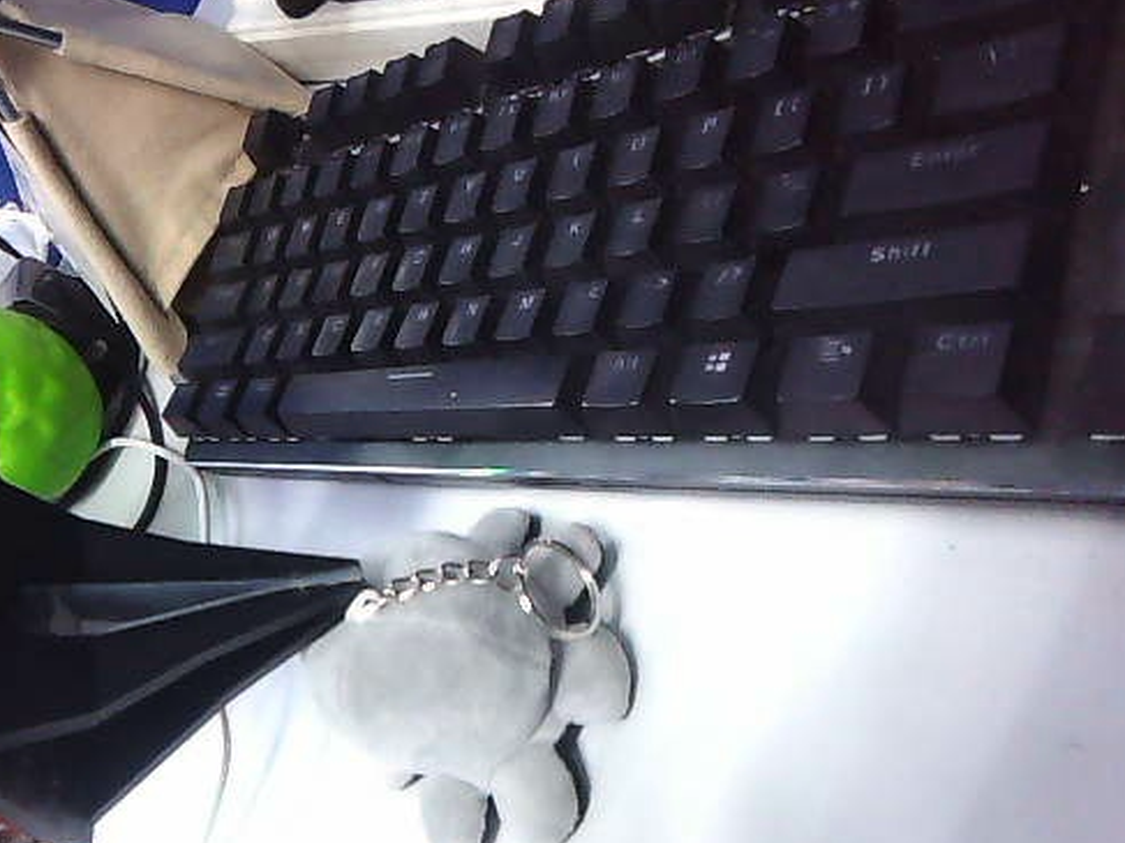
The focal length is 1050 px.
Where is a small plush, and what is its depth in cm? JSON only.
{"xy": [451, 680], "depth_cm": 22.9}
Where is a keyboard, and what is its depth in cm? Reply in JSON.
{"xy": [775, 239], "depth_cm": 21.7}
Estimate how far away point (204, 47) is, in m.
0.399
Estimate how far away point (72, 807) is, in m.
0.226
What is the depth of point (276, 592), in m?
0.223
